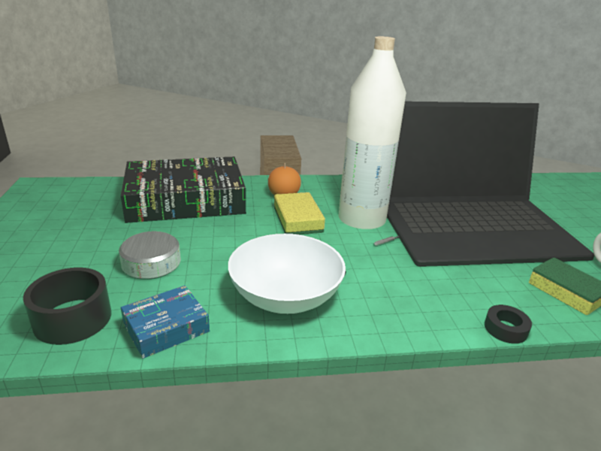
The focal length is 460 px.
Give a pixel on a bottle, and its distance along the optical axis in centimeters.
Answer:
(372, 139), 74.3 centimeters

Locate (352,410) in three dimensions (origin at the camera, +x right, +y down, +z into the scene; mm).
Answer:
(141, 501, 1259)

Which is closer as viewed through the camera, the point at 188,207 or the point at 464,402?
the point at 188,207

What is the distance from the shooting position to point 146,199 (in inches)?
31.09

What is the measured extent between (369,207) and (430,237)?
0.12 meters

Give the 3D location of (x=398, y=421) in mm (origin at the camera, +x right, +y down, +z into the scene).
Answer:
(261, 521, 1236)

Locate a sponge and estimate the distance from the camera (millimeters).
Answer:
[299, 213], 801 millimeters

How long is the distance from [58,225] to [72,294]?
0.728 ft

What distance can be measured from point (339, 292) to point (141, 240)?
30.3cm

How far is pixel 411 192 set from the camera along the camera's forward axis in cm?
89.8

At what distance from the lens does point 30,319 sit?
544 millimetres

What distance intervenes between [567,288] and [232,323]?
46.7 centimetres

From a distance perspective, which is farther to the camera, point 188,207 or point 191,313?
point 188,207

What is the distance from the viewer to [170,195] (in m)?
0.80

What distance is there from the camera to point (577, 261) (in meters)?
0.76

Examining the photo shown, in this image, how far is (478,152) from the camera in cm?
90.0

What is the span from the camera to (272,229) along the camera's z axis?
807 mm

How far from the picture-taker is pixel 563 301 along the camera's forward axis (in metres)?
0.66

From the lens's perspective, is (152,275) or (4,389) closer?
(4,389)
